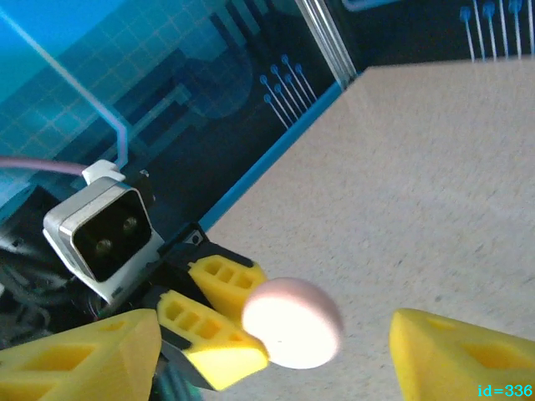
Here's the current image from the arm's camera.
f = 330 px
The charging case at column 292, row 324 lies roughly 58 mm from the fingertips.
